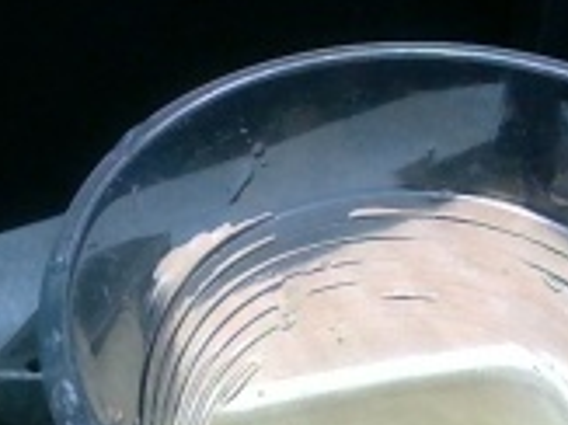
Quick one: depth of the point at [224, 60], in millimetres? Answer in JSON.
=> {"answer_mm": 1315}
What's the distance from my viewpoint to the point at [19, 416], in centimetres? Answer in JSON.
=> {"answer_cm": 7.3}
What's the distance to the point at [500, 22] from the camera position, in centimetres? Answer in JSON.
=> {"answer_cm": 149.6}
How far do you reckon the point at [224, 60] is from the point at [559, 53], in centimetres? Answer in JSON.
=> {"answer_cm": 62.0}
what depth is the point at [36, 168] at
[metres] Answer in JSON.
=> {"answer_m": 1.266}
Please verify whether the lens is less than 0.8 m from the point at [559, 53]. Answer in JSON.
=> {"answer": false}
